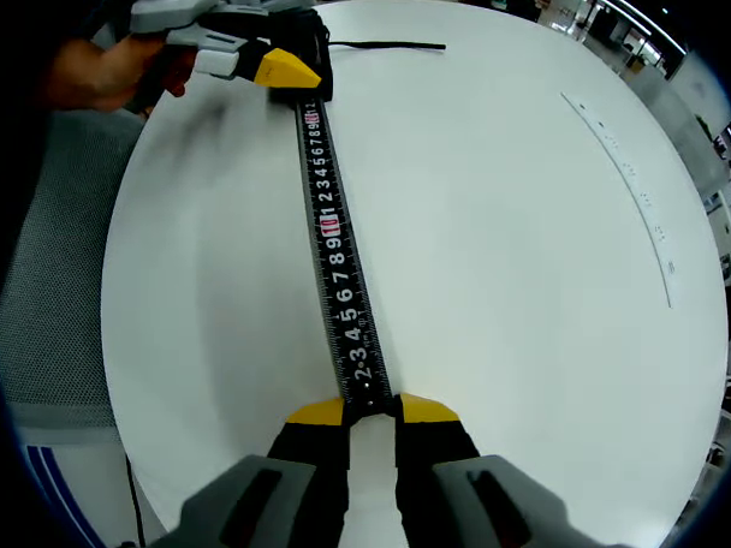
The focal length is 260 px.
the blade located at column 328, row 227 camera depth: 13.1 cm.
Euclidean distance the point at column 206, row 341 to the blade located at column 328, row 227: 10.6 cm.
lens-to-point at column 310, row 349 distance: 13.1 cm.
